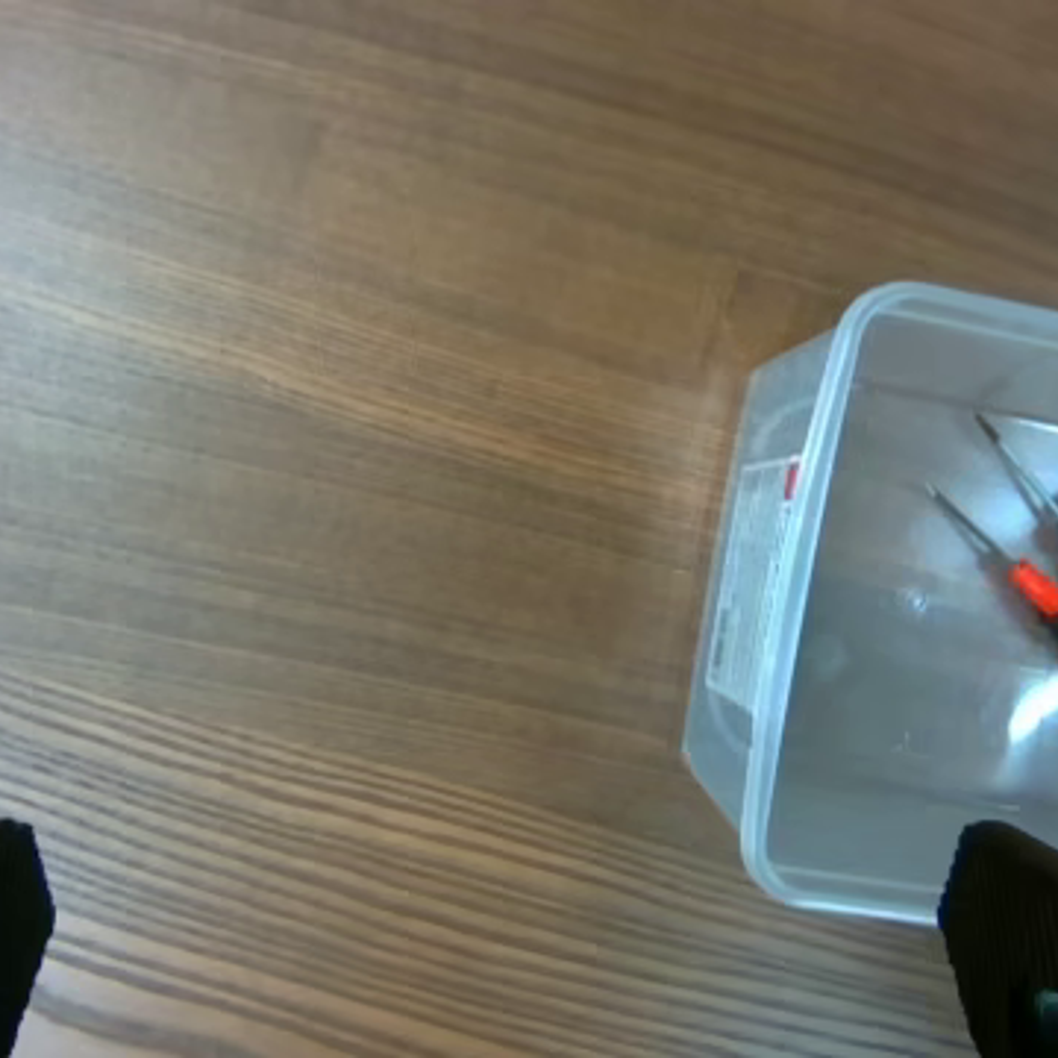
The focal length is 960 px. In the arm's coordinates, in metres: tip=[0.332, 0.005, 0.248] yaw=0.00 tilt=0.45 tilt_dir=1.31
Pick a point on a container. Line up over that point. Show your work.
Container: pixel (897, 718)
Going straight down, the gripper lands at: (419, 603)
Error right in the image ≈ 0.192 m
Error up in the image ≈ -0.047 m
Image right, in the arm's axes = (cos(yaw), sin(yaw)) = (cos(0.00), sin(0.00)) = (1.000, 0.000)
Image up, in the arm's axes = (-sin(yaw), cos(yaw)) = (0.000, 1.000)
Move = error right × image right + error up × image up = 0.192 × (1.000, 0.000) + (-0.047) × (0.000, 1.000) = (0.192, -0.047) m
Target = tip + move = (0.332, 0.005) + (0.192, -0.047) = (0.524, -0.042) m
Length of the move = √(0.192² + (-0.047)²) = 0.198 m
Lined up before the move (within 0.02 m)? 0.198 ≥ 0.02, so no
